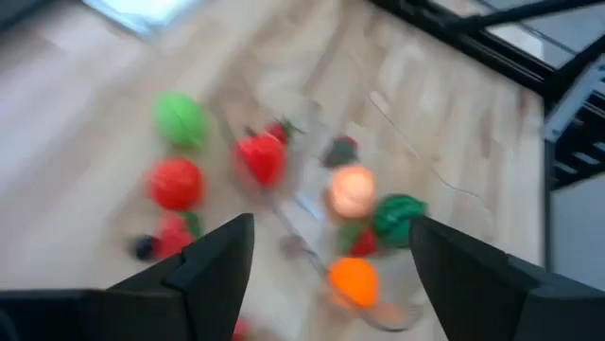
1. If the picture were mirrored horizontally, on which side of the red strawberry at (364,247) would the red fruit at (175,178) show up, right or left?
Right
2. If a horizontal line swept down the image from its top edge, which would it touch first, the red strawberry at (364,247) or the red fruit at (175,178)?
The red fruit
3. To approach the red strawberry at (364,247) from its side facing away from the gripper, should you come in from the left or right, in the camera's view?
Right
4. Looking at this photo's reflection in a mirror, which side of the picture is the red fruit at (175,178) on, left or right?
Right
